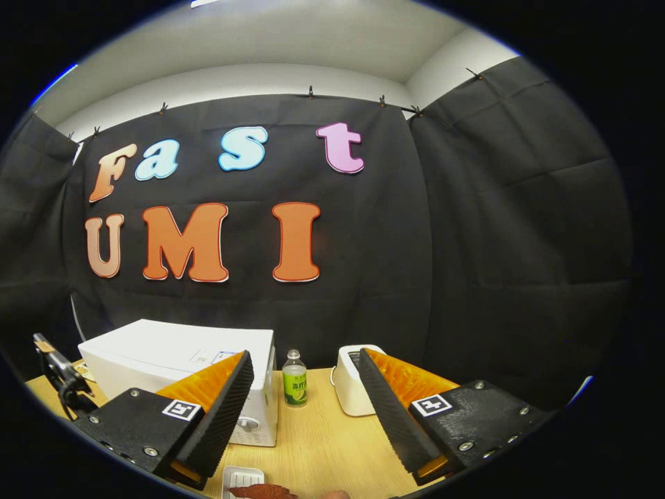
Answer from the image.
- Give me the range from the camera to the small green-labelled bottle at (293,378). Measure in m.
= 0.425
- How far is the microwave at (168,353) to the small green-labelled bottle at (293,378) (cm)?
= 28.2
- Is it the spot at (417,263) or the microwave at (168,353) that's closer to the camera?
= microwave at (168,353)
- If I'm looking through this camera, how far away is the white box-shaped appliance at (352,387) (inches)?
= 15.2
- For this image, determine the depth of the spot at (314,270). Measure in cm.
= 72.5
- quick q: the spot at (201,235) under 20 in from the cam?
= no
